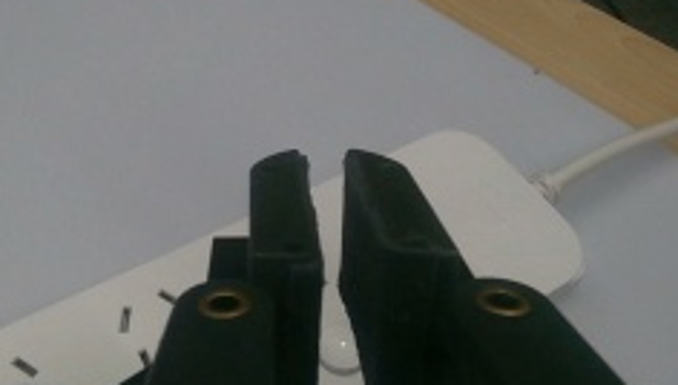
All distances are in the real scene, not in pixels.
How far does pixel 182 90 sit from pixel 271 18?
0.208 feet

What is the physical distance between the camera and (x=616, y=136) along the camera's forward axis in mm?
278

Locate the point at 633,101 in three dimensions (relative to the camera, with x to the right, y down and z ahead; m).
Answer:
(0.141, -0.044, 0.321)

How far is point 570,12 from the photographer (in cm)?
35.9

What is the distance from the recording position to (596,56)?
1.111 ft

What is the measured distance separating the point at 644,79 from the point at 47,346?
0.995 ft

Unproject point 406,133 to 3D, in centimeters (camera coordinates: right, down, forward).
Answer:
(2.7, -2.5, 26.5)

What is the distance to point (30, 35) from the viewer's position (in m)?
0.270

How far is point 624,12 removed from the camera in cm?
151.1

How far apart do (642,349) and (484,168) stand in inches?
3.11

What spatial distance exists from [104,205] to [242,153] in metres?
0.057

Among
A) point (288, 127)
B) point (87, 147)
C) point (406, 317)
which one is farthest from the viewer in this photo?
point (288, 127)

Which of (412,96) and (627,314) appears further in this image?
(412,96)

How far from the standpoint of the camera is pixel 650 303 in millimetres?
234

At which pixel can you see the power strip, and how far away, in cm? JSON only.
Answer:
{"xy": [79, 349], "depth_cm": 16.0}

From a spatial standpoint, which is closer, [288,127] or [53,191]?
[53,191]

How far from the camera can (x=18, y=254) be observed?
20.6 centimetres

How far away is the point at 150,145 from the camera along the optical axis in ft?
0.796
